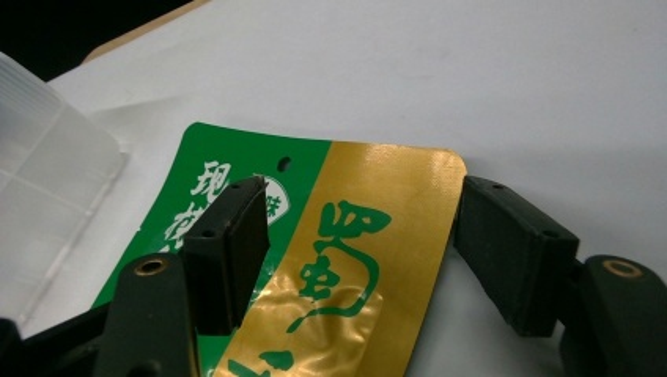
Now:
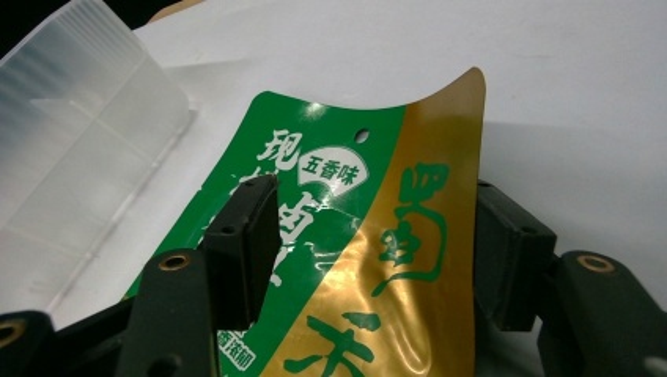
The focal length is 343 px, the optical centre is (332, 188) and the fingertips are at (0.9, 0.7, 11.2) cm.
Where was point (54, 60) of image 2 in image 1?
out of view
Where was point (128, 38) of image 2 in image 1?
[43, 90]
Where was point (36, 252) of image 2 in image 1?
out of view
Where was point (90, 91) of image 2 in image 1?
[14, 144]
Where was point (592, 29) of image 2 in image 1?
[463, 49]
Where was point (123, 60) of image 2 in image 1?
[43, 109]
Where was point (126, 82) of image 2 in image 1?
[48, 132]
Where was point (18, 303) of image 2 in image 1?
out of view
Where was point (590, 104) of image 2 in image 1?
[463, 117]
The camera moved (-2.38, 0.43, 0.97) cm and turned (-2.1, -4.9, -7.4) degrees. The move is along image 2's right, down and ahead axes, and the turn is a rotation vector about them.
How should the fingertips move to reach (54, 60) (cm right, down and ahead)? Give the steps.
Match in image 1: out of view, so can't triangulate
Depth by eye ≈ 18.7 cm
Right of the camera ≈ -15.4 cm
Down from the camera ≈ -7.1 cm
Offset = (right, down, depth) - fingertips = (-15.4, -7.1, 18.7) - (0.9, 0.7, 11.2) = (-16.3, -7.8, 7.5) cm
Between the fingers? no
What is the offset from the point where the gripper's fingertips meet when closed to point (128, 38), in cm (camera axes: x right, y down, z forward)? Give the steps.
Match in image 1: (43, 90)
Lens distortion: small
Without the rotation = (43, 90) rotated by (2.1, 4.9, 7.4) degrees = (101, 50)
Shift in x = 101 - 128 = -27 px
Pixels from centre = 101 - 332 = -231 px
Depth = (focal length · move right - pixels from centre · move ahead) / shift = (343 · (-2.38) - (-231) · 0.97) / (-27) = (-816.34 - (-224.07)) / (-27) = -592.27 / (-27) = 21.9 cm
Right of the camera ≈ -13.2 cm
Down from the camera ≈ -9.7 cm
Offset = (right, down, depth) - fingertips = (-13.2, -9.7, 21.9) - (0.9, 0.7, 11.2) = (-14.1, -10.4, 10.7) cm
Between the fingers? no
